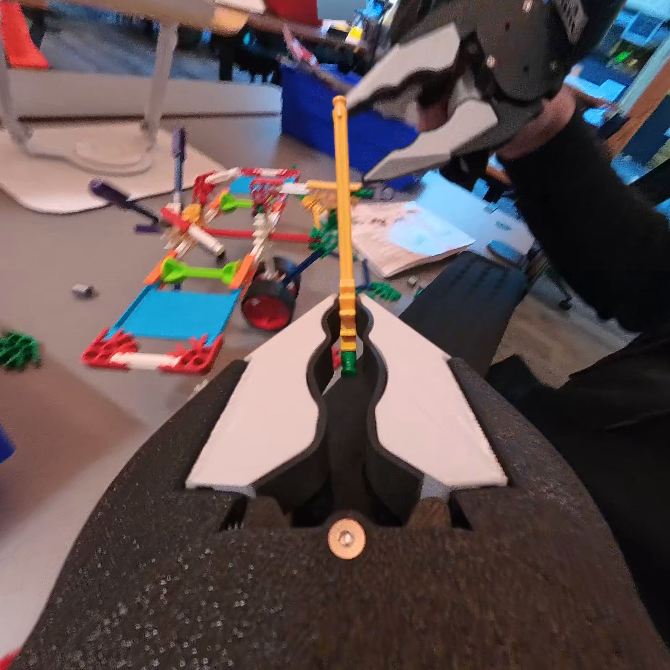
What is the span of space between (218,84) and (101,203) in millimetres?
567

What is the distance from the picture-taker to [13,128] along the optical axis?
33.3 cm

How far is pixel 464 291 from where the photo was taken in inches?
15.13

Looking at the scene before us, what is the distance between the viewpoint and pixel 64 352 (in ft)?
0.773

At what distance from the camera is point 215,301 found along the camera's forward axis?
193mm

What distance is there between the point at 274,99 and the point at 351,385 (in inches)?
31.81

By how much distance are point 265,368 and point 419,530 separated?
57 mm

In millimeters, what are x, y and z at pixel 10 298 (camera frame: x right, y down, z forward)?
(-237, -27, 253)

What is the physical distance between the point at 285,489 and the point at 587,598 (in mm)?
53

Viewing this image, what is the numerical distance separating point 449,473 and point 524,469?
0.051ft

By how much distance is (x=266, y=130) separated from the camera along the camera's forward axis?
62.3cm

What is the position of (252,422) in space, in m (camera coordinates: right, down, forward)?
(-0.019, 0.020, 0.077)

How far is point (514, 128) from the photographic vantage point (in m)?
0.216

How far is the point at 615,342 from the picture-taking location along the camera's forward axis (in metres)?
1.914

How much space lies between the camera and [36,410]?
0.679 feet

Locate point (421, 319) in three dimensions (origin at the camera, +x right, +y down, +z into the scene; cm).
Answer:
(9.0, -1.6, 32.7)

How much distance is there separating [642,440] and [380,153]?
53.5 centimetres

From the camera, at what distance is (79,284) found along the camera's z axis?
0.875 ft
